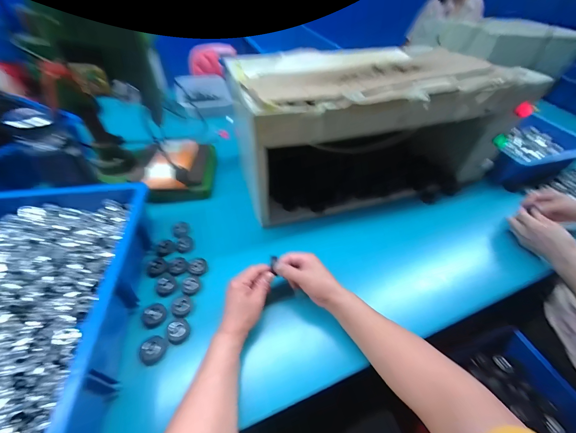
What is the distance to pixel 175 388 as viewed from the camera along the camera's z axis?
0.407 m

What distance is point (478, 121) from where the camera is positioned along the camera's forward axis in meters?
0.667

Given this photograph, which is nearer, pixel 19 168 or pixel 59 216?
pixel 59 216

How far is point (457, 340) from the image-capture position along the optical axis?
2.121ft

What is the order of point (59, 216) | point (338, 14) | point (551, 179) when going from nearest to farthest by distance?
1. point (59, 216)
2. point (551, 179)
3. point (338, 14)

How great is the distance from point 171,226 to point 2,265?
269mm

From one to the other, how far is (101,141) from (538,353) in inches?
47.48

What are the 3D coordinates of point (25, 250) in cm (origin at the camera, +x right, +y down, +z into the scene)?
(-45.8, 5.9, 42.4)

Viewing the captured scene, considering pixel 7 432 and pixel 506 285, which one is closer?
pixel 7 432

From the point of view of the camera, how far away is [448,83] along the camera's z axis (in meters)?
0.552

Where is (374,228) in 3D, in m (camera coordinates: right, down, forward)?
(0.281, 0.037, 0.788)

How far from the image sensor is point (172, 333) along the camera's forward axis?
0.396m

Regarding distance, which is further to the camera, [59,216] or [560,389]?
[560,389]

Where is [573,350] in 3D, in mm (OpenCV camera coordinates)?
(652, 306, 556)

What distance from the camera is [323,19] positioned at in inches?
42.39

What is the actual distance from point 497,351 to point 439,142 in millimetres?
574

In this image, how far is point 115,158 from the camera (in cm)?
64.8

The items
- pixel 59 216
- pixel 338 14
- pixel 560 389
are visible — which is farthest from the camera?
pixel 338 14

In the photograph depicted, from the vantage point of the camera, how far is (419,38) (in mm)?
1362

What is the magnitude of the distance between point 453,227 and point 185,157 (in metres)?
0.768

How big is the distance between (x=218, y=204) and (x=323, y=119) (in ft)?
1.155

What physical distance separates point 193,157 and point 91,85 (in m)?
0.250

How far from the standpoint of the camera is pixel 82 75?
1.575ft
